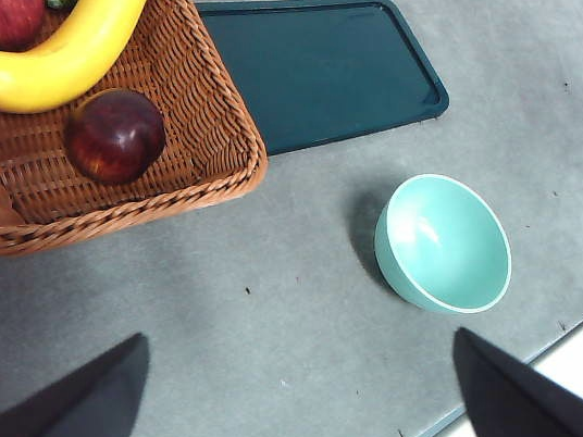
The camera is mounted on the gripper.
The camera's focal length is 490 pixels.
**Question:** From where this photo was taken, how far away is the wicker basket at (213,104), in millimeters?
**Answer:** Its depth is about 372 mm.

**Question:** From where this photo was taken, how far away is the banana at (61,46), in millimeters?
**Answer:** Its depth is about 336 mm.

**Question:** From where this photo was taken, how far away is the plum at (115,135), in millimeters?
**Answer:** Its depth is about 312 mm.

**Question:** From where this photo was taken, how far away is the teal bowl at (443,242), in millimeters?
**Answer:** Its depth is about 457 mm.

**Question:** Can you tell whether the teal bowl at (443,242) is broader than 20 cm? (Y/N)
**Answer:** N

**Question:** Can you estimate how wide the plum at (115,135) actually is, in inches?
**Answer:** Approximately 2.6 in.

